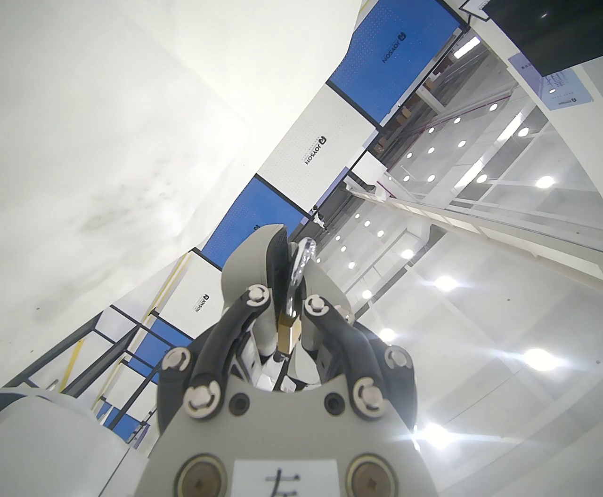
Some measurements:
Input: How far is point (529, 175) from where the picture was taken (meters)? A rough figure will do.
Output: 3.80 meters.
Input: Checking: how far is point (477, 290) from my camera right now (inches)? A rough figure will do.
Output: 159 inches.
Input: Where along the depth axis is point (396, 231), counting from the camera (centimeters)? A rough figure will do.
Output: 614 centimeters.
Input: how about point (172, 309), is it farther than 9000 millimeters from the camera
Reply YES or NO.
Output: NO.
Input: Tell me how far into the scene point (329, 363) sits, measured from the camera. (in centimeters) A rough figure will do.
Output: 8 centimeters.
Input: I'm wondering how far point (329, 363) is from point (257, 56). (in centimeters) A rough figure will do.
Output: 25 centimeters.
